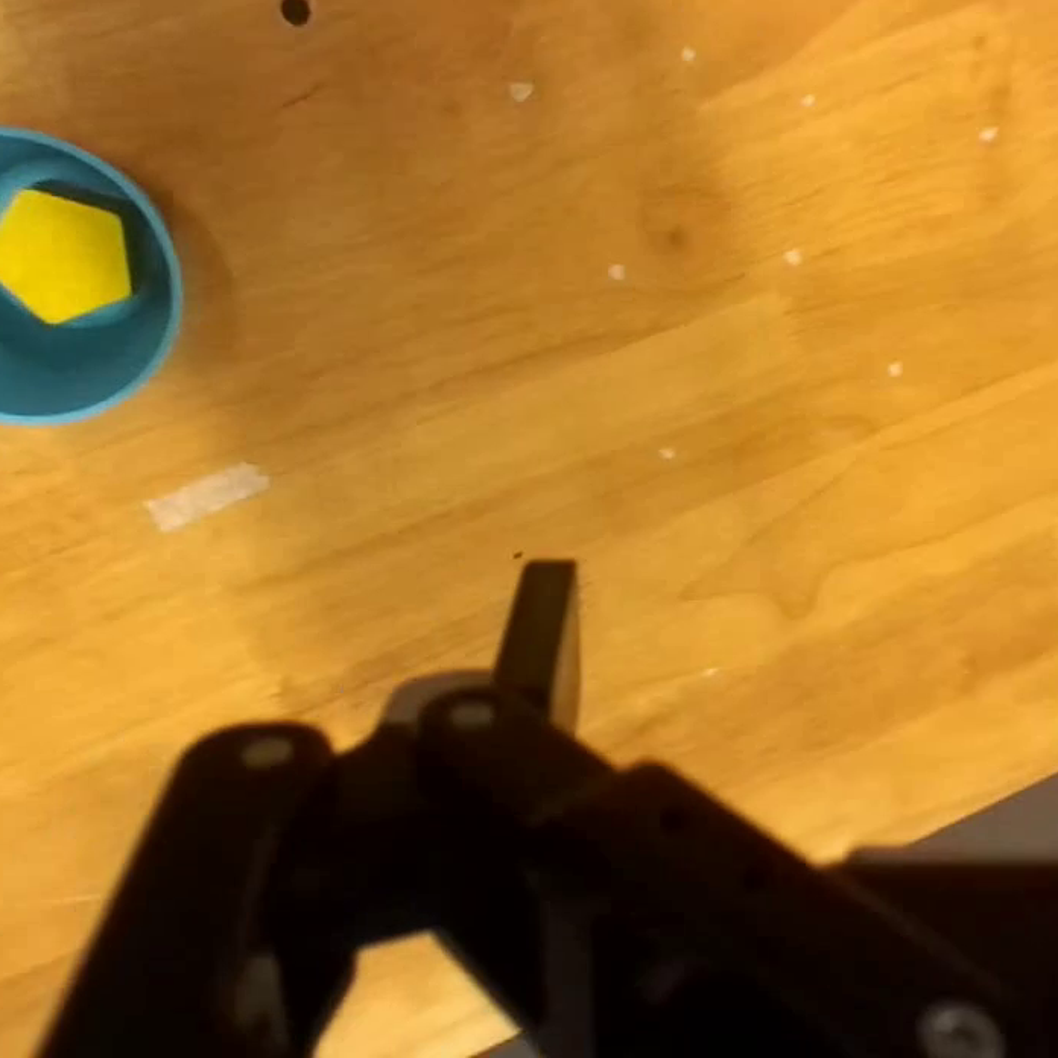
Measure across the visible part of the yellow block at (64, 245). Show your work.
Physical size ≈ 4.1 cm
Edges: (40, 320), (80, 200)
Size in pixels = √((80 − 40)² + (320 − 200)²) = 126 px
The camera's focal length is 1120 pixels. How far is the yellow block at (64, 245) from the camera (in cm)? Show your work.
Depth = focal length × physical size ÷ size in pixels = 1120 × 4.1 ÷ 126 = 36.4 cm
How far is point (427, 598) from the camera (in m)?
0.441
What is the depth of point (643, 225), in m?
0.417
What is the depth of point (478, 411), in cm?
42.3
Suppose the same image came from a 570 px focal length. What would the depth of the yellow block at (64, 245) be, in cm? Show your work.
Depth = focal length × physical size ÷ size in pixels = 570 × 4.1 ÷ 126 = 18.5 cm
